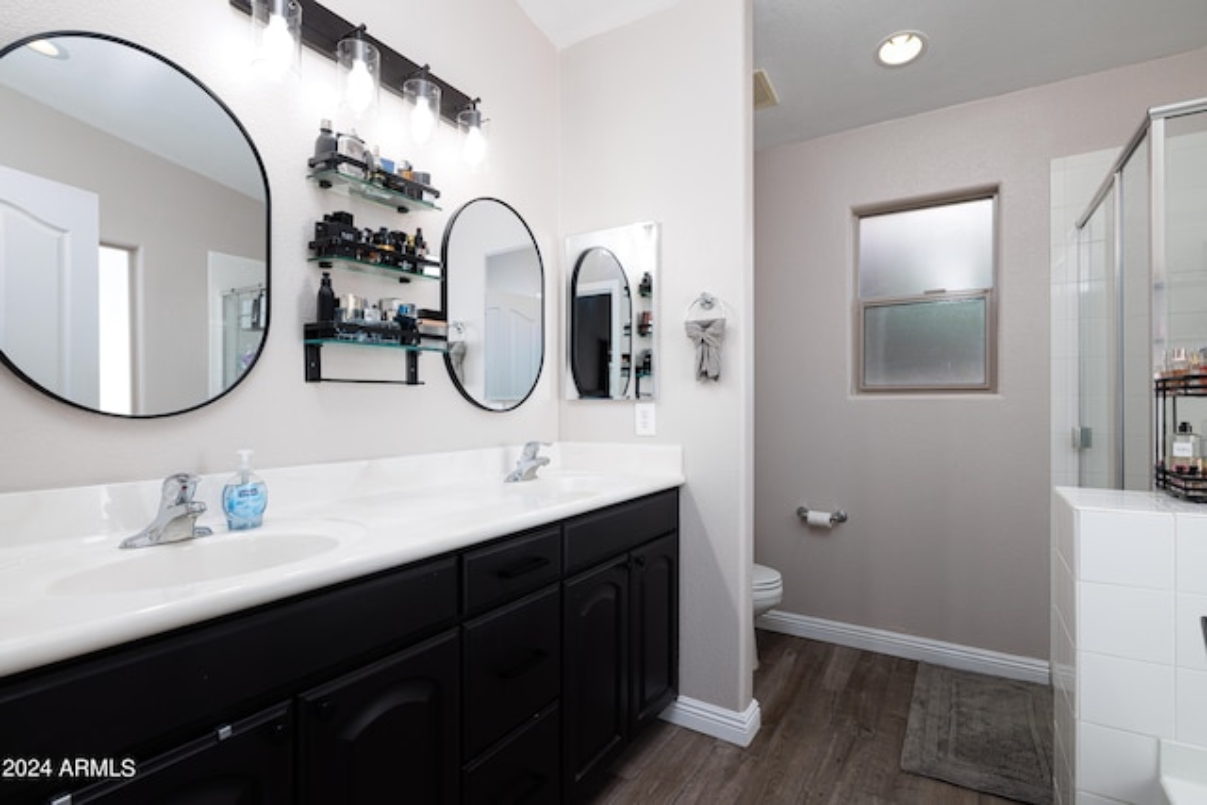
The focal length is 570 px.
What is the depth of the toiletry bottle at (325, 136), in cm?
145.4
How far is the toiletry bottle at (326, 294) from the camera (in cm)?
146.1
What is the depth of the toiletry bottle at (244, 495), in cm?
120.5
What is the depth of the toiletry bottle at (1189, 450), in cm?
129.8
